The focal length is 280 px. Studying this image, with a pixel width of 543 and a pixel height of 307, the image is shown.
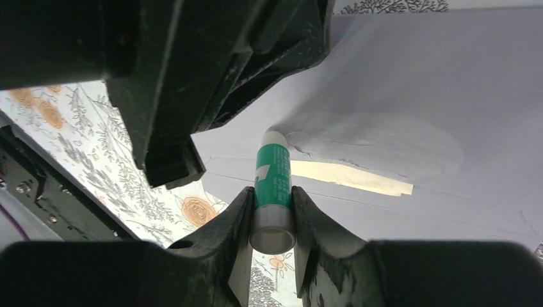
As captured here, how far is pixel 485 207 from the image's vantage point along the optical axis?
0.496ft

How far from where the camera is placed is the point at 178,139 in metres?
0.065

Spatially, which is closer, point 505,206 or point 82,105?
point 505,206

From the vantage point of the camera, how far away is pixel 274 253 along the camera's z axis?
0.399ft

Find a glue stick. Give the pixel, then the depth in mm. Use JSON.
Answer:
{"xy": [273, 176], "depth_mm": 136}

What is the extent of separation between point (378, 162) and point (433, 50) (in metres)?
0.064

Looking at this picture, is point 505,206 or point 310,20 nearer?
point 310,20

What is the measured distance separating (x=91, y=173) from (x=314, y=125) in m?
0.249

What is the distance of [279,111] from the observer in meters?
0.170

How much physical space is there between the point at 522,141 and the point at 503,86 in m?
0.030

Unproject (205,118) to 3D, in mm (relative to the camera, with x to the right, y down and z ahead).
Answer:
(-20, -11, 81)

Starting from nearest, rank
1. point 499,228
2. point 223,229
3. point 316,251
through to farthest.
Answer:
point 316,251 < point 223,229 < point 499,228

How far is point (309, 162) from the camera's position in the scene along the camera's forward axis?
180 mm

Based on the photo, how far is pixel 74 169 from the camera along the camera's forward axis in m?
0.296

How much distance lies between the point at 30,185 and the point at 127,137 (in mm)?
202

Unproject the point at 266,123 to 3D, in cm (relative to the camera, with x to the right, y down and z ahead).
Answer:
(-0.5, -2.1, 17.7)

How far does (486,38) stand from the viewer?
0.381 feet

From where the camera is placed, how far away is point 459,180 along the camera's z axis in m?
0.149
